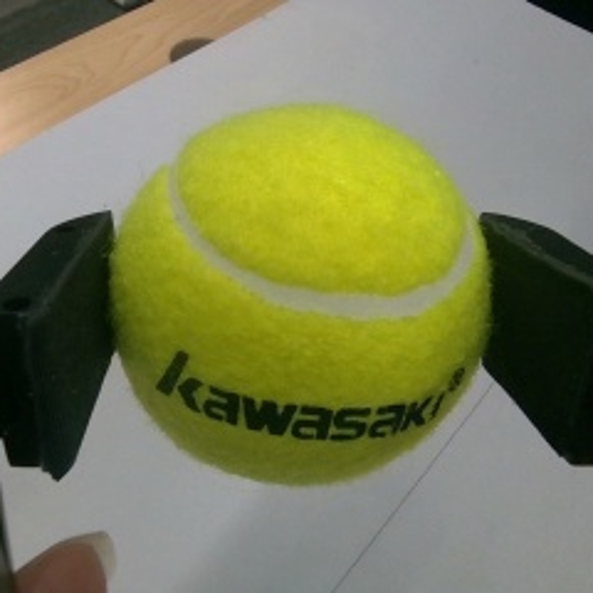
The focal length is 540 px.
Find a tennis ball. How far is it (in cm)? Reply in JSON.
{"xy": [300, 260], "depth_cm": 8.2}
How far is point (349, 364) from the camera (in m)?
0.08
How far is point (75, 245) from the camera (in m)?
0.10
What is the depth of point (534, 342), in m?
0.09
